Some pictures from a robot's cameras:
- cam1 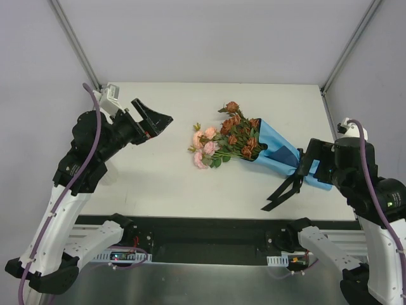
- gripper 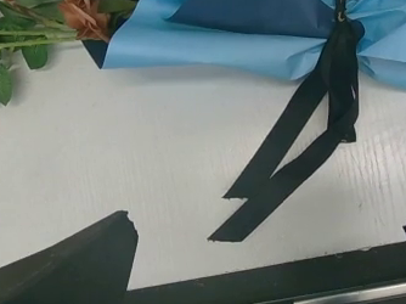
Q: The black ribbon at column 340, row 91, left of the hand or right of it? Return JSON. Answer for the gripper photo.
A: {"value": "right"}
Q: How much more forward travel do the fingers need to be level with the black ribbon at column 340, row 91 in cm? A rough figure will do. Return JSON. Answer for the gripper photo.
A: {"value_cm": 21}
